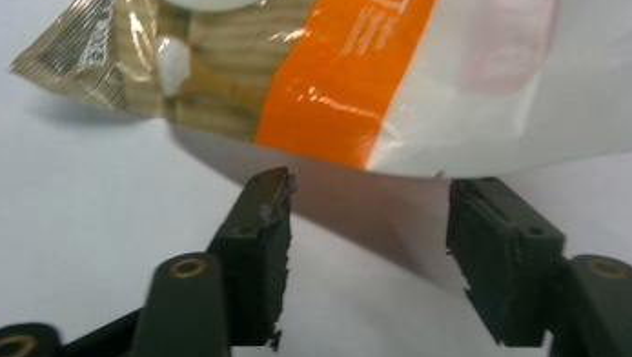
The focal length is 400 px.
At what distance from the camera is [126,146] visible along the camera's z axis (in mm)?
160

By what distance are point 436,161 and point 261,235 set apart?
0.138ft

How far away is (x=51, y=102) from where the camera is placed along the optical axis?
0.568 ft

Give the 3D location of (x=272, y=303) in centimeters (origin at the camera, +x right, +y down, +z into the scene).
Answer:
(-0.8, 2.4, 7.7)

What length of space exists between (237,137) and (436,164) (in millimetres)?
66

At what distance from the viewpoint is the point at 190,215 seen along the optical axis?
0.479ft

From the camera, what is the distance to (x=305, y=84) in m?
0.115

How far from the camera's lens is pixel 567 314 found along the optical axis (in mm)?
63

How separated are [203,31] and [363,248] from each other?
0.092 metres

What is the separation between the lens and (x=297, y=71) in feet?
0.383

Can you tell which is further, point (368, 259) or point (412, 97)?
point (368, 259)

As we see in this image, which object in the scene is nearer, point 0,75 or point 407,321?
point 407,321

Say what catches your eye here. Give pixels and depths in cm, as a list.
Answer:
- bag (379, 59): 11.3 cm

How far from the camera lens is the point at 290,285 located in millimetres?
134

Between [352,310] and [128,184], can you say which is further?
[128,184]

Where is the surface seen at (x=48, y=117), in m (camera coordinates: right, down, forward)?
(-0.112, -0.026, 0.170)

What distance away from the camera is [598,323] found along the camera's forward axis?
5.3 centimetres

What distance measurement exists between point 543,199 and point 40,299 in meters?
0.178
